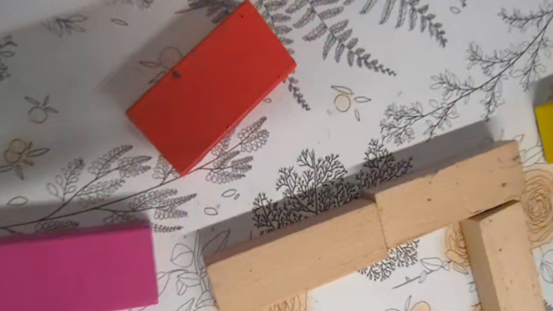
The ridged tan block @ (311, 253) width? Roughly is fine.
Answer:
1 inch
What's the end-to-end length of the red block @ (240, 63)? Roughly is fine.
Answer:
2 inches
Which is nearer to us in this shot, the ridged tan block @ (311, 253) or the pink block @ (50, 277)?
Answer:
the pink block
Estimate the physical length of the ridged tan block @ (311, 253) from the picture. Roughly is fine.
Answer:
3 inches
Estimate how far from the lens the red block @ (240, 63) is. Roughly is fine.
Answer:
6 inches
